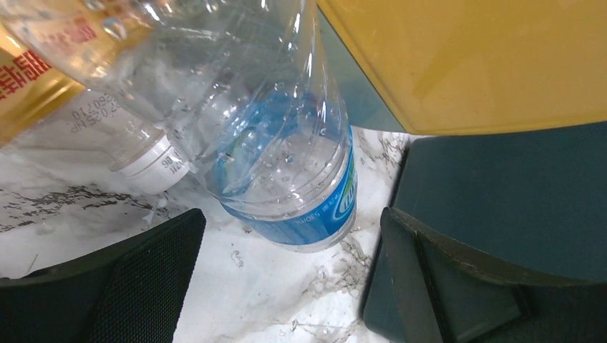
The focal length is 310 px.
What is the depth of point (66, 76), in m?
0.080
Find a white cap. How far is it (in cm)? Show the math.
Pixel: (159, 168)
Edges: (143, 154), (168, 187)
Size in the image = √((168 - 143)² + (187 - 154)²) = 41 px
Actual size ≈ 1.6 cm
Depth = focal length · actual size / size in the image = 310 · 1.6 / 41 = 12.1 cm
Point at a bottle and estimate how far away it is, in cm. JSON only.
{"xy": [211, 66], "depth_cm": 8.7}
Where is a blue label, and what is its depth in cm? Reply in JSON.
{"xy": [306, 229], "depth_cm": 13.0}
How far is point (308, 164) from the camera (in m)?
0.112
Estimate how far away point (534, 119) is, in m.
0.117
